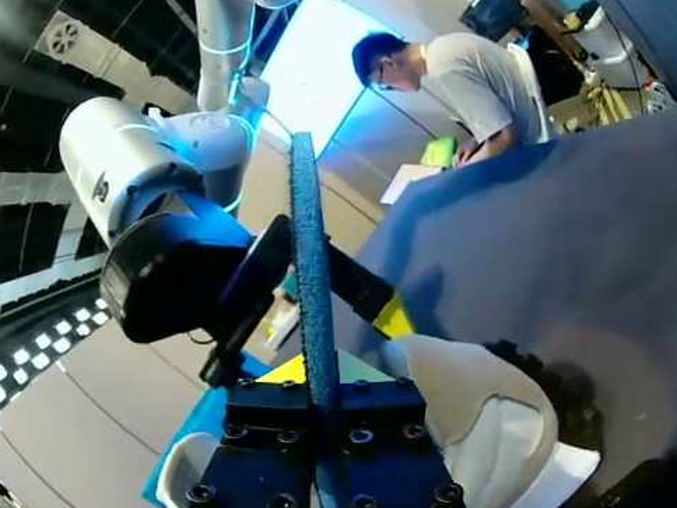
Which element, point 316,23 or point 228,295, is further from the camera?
point 316,23

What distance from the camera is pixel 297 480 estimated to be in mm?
53

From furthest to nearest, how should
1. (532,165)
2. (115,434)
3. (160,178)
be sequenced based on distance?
1. (115,434)
2. (532,165)
3. (160,178)

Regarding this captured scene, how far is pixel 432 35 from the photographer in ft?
5.903

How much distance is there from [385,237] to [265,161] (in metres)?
1.747

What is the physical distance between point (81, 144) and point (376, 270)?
22.99 inches

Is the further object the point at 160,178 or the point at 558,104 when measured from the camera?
the point at 558,104

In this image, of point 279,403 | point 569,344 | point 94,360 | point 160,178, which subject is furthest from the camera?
point 94,360

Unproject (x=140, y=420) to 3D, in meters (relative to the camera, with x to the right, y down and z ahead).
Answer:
(-1.431, 1.260, 1.562)

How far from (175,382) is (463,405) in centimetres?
260.1

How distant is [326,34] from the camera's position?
4.592 feet

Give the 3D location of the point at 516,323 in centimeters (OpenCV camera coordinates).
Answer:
(14.3, 5.7, 20.1)

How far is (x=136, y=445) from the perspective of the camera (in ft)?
4.553

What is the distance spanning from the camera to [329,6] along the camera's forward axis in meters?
1.272

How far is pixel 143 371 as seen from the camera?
1.876 m

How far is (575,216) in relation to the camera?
0.196 metres

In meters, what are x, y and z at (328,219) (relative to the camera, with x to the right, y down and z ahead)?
(-0.081, -0.271, 2.289)

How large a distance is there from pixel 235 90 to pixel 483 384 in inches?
23.67

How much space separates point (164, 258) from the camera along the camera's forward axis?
0.110 meters

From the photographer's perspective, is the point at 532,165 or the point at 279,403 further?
the point at 532,165

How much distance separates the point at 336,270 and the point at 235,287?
6.0 cm

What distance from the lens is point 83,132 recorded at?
0.564 ft

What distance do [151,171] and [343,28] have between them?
1.731 meters
